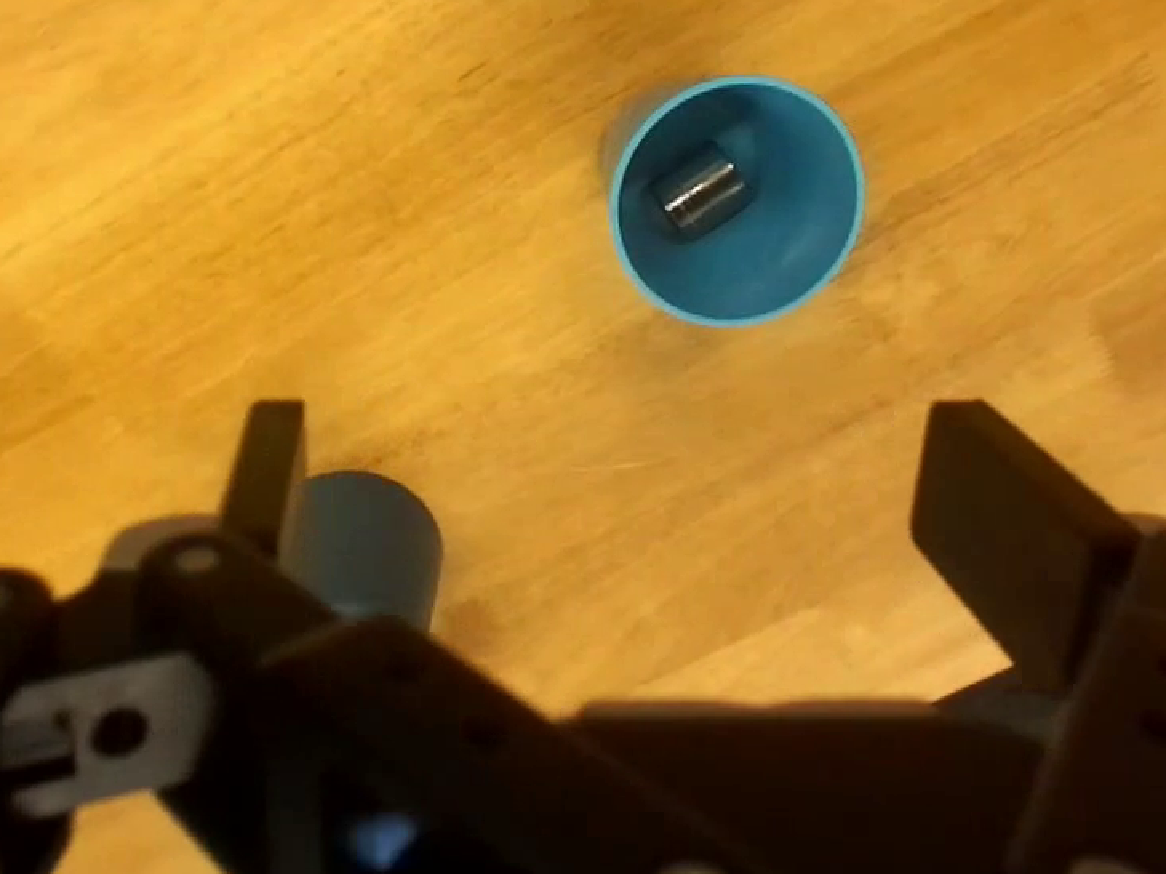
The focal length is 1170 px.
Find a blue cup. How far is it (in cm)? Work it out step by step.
Location: (731, 277)
Edge pixels: (726, 77), (746, 324)
Size in pixels = sqrt((746 - 726)^2 + (324 - 77)^2) = 248 px
Actual size ≈ 8.5 cm
Depth = focal length * actual size / size in pixels = 1170 * 8.5 / 248 = 40.1 cm
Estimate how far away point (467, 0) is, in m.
0.42
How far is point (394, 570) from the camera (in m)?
0.43
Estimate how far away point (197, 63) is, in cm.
43.4
